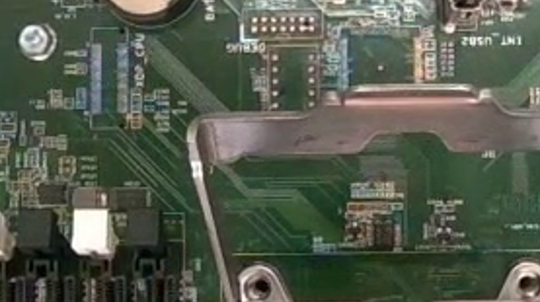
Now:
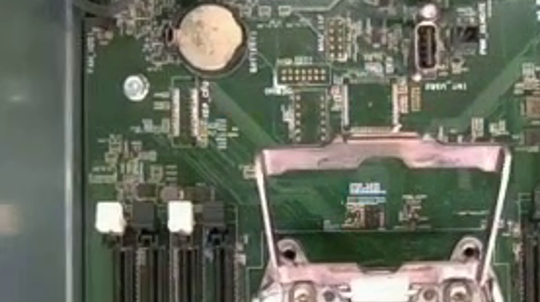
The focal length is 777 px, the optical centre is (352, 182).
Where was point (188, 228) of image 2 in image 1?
[104, 249]
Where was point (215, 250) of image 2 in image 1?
[149, 281]
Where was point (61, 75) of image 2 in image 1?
out of view
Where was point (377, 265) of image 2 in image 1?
out of view
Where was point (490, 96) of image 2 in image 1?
out of view
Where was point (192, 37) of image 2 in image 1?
out of view
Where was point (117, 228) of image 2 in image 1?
out of view
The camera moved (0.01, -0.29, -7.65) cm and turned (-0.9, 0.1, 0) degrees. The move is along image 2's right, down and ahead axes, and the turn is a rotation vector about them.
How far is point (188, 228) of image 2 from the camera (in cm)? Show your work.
Same point in image 1: (104, 249)
Lens distortion: small
Corrected for the turn = (104, 249) rotated by (0.9, -0.1, 0) degrees = (103, 237)
Shift in x = 103 - 188 = -85 px
Pixels from centre = 103 - 352 = -249 px
Depth = (focal length * move right - pixels from centre * move ahead) / shift = (777 * 0.01 - (-249) * (-7.65)) / (-85) = (7.77 - 1904.85) / (-85) = -1897.08 / (-85) = 22.3 cm
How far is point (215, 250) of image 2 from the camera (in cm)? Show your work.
Same point in image 1: (149, 281)
Lens distortion: small
Corrected for the turn = (149, 281) rotated by (0.9, -0.1, 0) degrees = (148, 269)
Shift in x = 148 - 215 = -67 px
Pixels from centre = 148 - 352 = -204 px
Depth = (focal length * move right - pixels from centre * move ahead) / shift = (777 * 0.01 - (-204) * (-7.65)) / (-67) = (7.77 - 1560.6) / (-67) = -1552.83 / (-67) = 23.2 cm
